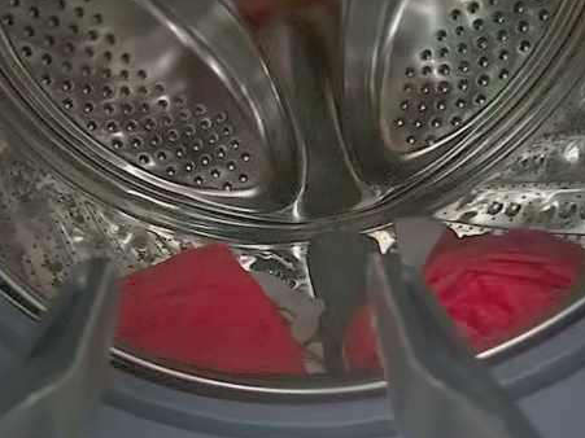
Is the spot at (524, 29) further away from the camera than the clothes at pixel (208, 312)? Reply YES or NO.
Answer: YES
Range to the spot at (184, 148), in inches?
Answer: 23.0
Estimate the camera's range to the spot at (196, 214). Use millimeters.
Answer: 611
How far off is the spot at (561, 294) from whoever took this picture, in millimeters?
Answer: 323
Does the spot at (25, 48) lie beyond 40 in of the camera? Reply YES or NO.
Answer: NO
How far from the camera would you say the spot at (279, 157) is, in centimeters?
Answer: 59.0
